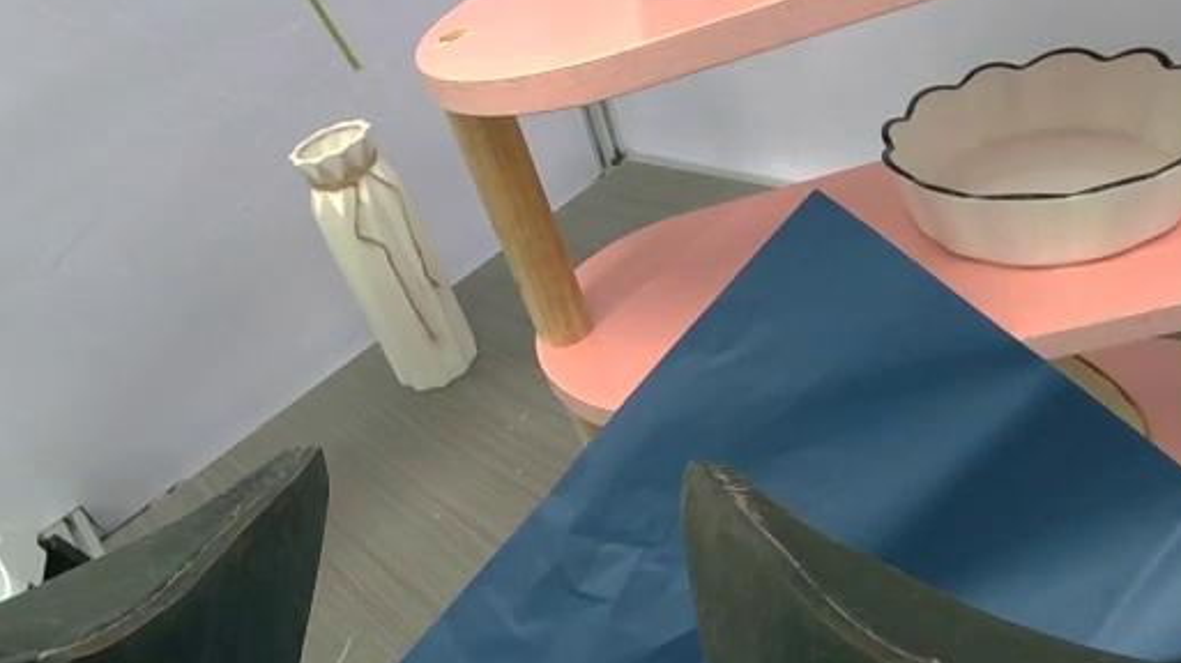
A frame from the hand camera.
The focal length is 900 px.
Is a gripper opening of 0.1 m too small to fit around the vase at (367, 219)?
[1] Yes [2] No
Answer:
[2] No
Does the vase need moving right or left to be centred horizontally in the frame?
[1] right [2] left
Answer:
[1] right
